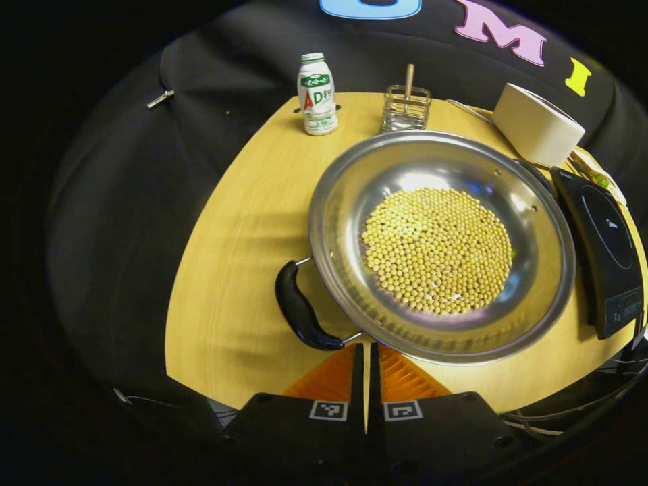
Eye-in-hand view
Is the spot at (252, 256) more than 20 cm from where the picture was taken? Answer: yep
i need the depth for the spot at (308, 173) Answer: 31.5 cm
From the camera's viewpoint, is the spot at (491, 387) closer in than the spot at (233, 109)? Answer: yep
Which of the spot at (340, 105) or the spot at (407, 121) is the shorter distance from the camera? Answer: the spot at (407, 121)
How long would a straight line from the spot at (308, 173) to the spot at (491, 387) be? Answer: 39.8 cm
